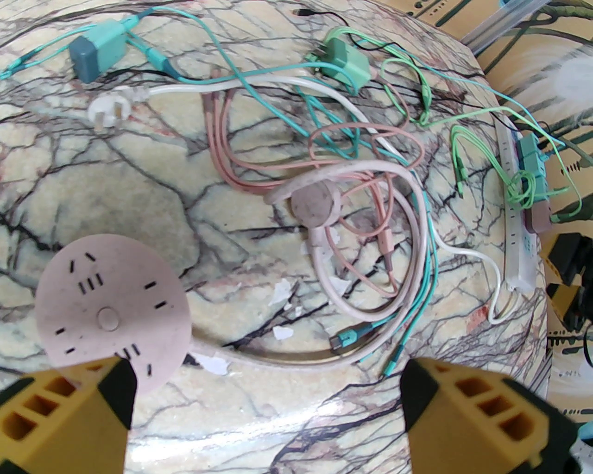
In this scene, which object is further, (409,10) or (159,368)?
(409,10)

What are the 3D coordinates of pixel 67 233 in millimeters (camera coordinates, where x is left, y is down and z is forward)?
(140, 4, 178)

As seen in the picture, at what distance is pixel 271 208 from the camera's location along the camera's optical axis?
0.233 m

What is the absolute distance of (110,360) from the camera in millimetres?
82

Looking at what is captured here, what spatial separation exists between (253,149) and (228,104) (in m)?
0.044

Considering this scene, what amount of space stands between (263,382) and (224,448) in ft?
0.207

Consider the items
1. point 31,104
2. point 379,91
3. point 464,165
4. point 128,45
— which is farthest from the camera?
point 464,165

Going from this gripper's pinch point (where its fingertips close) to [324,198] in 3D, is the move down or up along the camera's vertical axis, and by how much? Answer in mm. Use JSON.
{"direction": "up", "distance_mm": 66}

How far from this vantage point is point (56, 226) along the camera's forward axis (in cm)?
17.6

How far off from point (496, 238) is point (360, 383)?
290 millimetres

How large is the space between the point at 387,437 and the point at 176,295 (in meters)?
0.237

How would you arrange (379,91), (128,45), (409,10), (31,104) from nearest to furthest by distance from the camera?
(31,104) < (128,45) < (379,91) < (409,10)

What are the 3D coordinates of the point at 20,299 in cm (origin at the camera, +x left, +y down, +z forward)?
(17.5, 5.0, 15.4)

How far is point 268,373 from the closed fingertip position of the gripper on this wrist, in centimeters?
12.8

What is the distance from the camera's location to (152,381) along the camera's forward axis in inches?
6.04

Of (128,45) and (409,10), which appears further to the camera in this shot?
(409,10)

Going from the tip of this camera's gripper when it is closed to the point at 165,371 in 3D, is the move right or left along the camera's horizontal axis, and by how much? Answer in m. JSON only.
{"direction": "left", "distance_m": 0.056}

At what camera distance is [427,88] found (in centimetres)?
33.2

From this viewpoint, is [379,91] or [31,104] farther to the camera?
[379,91]

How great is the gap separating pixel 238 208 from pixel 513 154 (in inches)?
17.87

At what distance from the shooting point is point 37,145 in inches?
7.02

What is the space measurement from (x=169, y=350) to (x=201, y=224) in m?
0.090

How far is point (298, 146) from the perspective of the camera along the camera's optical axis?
0.253 metres

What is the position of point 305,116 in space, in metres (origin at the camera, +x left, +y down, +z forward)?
(-0.031, -0.100, 0.264)

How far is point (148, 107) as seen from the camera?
0.709 ft

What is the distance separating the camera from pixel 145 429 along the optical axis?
6.54 inches

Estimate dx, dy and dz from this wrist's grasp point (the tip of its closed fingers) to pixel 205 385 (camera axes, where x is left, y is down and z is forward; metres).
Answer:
(0.039, 0.062, 0.097)
